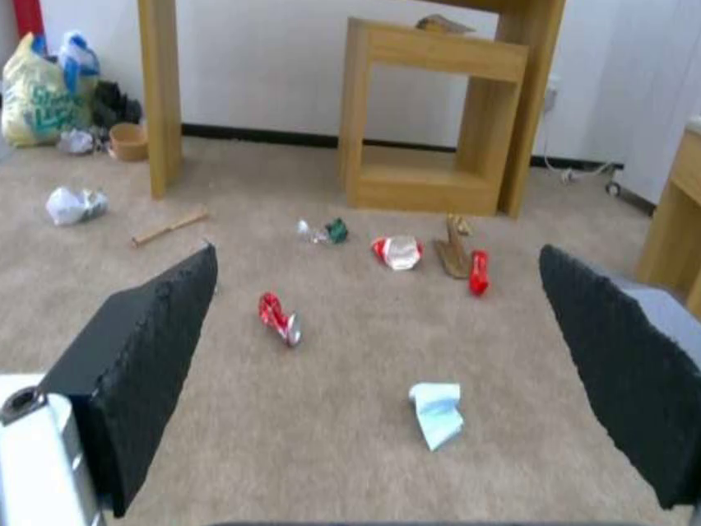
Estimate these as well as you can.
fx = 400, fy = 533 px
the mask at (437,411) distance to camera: 0.71 m.
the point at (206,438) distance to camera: 0.64 m.
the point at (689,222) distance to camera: 1.18 m.
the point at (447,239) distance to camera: 1.33 m.
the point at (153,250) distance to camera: 1.05 m.
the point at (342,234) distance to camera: 1.22 m.
